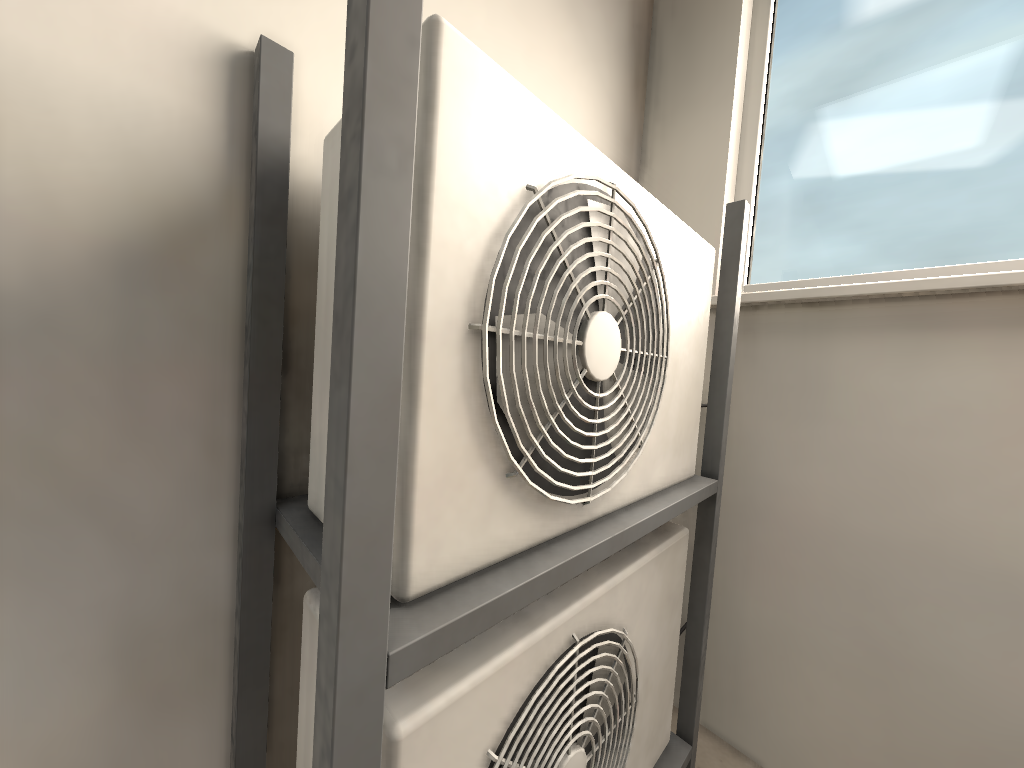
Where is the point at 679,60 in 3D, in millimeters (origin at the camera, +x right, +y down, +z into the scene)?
(539, -1041, 1182)

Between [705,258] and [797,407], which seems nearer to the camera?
[705,258]

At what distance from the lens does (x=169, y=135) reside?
46.3 centimetres

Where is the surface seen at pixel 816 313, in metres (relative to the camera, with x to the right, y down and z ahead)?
(0.770, -0.178, 0.929)

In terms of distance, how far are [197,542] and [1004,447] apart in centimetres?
142.7

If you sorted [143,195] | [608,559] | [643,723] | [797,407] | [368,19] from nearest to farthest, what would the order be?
1. [368,19]
2. [143,195]
3. [608,559]
4. [643,723]
5. [797,407]

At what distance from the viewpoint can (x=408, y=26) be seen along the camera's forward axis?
259mm

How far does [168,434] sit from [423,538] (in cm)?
40.1

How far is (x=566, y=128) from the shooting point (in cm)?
44.6

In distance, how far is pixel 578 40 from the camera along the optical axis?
0.99 metres

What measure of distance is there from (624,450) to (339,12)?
0.83 m

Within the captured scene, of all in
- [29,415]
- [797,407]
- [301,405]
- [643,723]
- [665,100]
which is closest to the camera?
[29,415]

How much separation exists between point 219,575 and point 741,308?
4.244 feet

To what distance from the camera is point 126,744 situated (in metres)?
0.48

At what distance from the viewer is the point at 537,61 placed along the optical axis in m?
0.89

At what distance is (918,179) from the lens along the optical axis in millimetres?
1997

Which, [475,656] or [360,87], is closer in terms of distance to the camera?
[360,87]

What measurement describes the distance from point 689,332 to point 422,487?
65.7 centimetres

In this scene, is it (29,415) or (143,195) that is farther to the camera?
(143,195)

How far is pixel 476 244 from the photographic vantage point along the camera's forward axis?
36.6cm

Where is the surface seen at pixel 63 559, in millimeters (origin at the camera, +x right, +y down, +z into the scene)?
(-525, 206, 430)

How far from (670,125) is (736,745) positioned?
73.86 inches

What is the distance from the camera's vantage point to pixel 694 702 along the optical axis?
0.90 meters
